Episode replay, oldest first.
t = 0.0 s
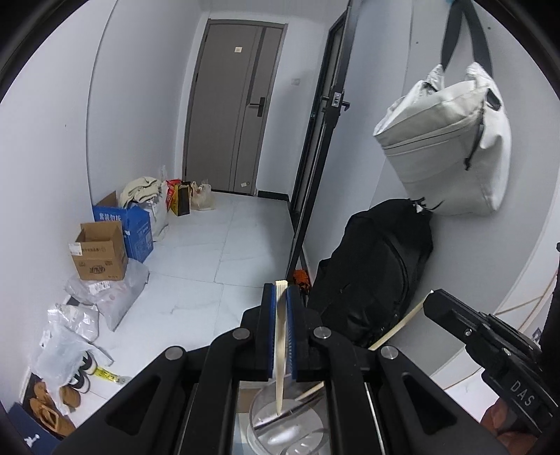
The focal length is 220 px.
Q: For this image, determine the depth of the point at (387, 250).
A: Approximately 14.4 in.
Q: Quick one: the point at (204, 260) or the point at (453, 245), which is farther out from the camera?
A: The point at (204, 260).
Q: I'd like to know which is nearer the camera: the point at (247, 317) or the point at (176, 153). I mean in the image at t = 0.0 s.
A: The point at (247, 317).
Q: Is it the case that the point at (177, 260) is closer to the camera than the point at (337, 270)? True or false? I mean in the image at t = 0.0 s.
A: False.
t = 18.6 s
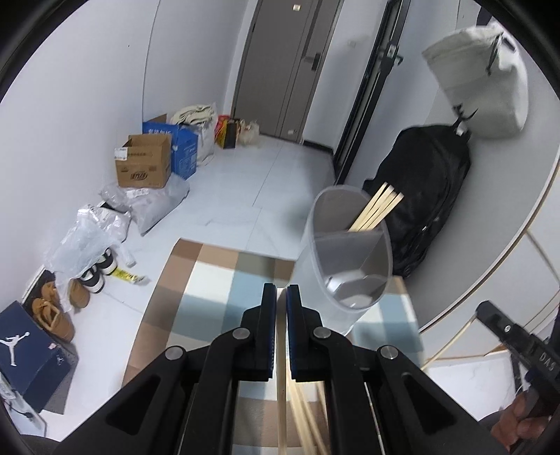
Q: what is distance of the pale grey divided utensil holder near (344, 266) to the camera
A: Approximately 10.3 in.
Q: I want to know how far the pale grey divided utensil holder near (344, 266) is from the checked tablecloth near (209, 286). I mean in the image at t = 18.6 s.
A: Approximately 7.5 in.
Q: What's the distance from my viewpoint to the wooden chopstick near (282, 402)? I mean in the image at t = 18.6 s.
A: Approximately 4.1 in.
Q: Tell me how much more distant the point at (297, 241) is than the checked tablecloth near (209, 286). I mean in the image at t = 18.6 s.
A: Approximately 30.2 in.
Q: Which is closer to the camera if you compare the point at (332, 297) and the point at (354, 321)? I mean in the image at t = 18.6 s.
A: The point at (332, 297).
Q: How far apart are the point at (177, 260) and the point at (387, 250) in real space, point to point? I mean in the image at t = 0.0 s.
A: Approximately 46.9 in.
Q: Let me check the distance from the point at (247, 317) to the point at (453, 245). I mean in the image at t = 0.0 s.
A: Approximately 16.6 in.
